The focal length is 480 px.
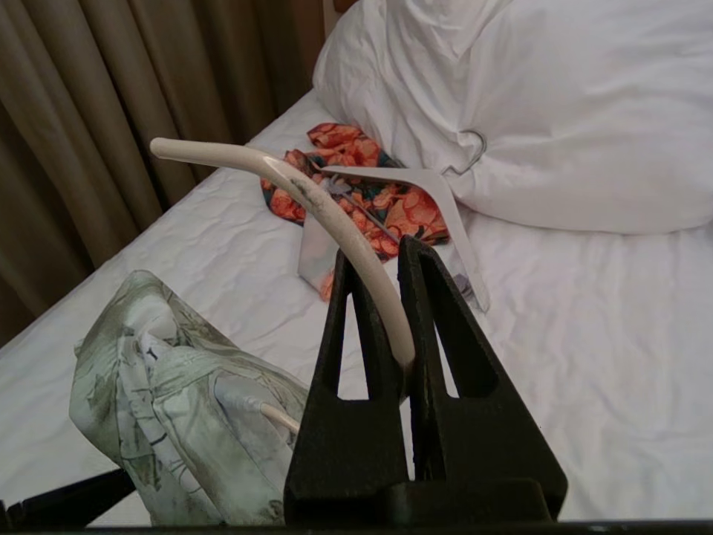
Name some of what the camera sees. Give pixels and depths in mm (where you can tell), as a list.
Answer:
- orange floral garment [415, 213]: 844 mm
- white pillow [581, 111]: 714 mm
- thick white hanger [440, 192]
- shirt [171, 401]

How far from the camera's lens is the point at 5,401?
0.662m

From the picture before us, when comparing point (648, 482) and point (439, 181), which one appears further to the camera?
point (439, 181)

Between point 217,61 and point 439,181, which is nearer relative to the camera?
point 439,181

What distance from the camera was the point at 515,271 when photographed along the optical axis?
0.774 metres

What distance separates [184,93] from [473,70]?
3.439 feet

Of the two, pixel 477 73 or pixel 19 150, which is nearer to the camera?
pixel 477 73

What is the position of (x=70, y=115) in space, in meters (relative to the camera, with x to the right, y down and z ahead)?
(-0.757, -0.402, 1.248)

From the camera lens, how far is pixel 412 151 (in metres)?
0.883

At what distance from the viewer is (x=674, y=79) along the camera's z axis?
680 millimetres

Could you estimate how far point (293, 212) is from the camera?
0.892 m

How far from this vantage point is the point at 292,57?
170.2 cm

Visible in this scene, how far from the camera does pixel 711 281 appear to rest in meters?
0.721

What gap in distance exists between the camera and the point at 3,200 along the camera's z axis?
4.120ft

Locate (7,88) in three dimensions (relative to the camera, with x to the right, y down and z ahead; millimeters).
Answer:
(-849, -435, 1143)

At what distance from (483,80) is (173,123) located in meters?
1.065

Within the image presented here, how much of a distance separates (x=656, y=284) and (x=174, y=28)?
1.446 m

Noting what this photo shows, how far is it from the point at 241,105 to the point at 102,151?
503 millimetres
